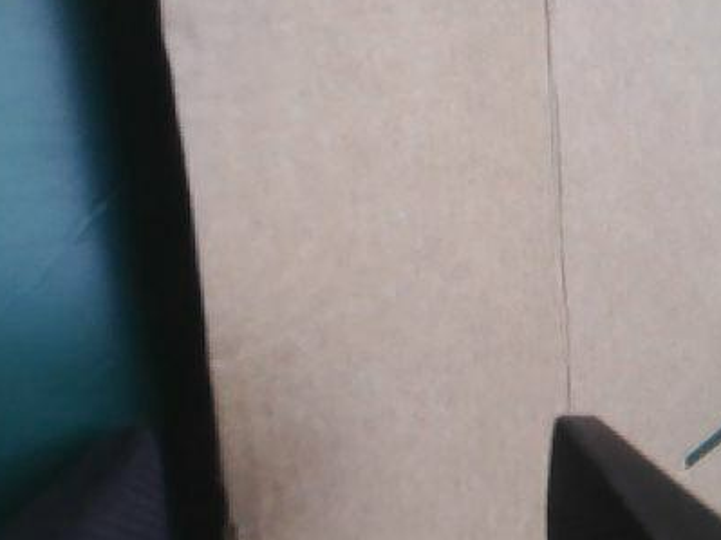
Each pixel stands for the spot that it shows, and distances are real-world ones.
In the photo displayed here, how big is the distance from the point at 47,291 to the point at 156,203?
0.060ft

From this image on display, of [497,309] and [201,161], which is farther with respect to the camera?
[497,309]

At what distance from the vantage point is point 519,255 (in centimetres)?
17.3

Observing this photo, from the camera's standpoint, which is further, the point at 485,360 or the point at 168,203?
the point at 485,360

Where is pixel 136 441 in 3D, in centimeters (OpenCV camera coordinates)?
(-2.7, 2.1, 11.0)

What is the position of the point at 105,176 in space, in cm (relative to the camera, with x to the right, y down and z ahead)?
(-3.2, -1.2, 11.1)

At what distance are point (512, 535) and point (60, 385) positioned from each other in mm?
107

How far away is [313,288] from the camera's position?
13.6 cm

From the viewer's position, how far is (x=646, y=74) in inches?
7.78

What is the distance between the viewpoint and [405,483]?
0.517ft

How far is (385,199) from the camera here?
145 millimetres

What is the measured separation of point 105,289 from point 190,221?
0.014 meters

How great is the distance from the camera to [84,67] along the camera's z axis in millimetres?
107

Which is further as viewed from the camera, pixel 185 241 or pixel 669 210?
pixel 669 210

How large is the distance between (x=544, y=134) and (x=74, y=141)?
9.7cm

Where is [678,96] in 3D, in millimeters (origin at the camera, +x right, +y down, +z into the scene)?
(74, -40, 209)

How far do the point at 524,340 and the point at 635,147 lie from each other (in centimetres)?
5.4

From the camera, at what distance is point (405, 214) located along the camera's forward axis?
149 mm

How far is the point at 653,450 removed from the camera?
0.223 meters

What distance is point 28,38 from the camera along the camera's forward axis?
10.2 centimetres

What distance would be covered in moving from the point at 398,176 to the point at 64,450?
6.7cm
